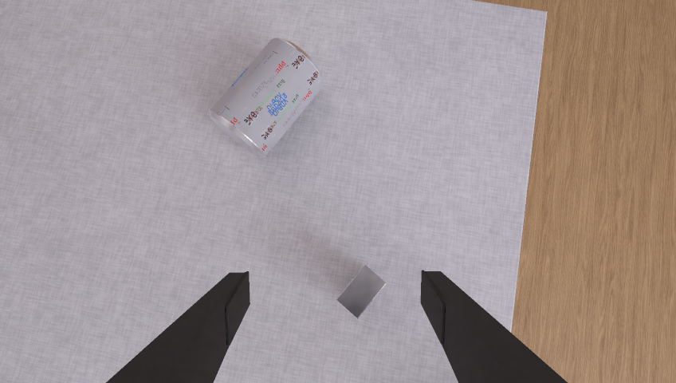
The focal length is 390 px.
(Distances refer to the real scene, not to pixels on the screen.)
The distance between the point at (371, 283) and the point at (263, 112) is 19.5 cm.
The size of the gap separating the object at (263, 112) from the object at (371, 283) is 15.4 cm.
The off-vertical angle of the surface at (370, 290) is 90°.
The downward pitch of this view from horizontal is 78°.
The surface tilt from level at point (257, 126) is 39°.
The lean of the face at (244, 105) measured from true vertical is 86°.
